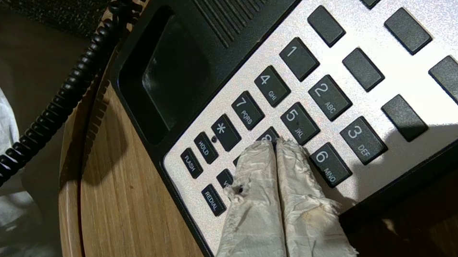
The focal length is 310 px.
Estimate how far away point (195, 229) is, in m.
0.158
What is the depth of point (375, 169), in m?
0.108
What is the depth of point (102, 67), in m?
0.225
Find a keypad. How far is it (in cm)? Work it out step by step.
Location: (318, 96)
Opposite edges: (317, 82), (341, 112)
Apparent size = √((341 - 317)² + (112 - 82)²) = 38 px
Physical size ≈ 1.5 cm
Distance from the camera = focal length · physical size / apparent size = 310 · 1.5 / 38 = 12.2 cm
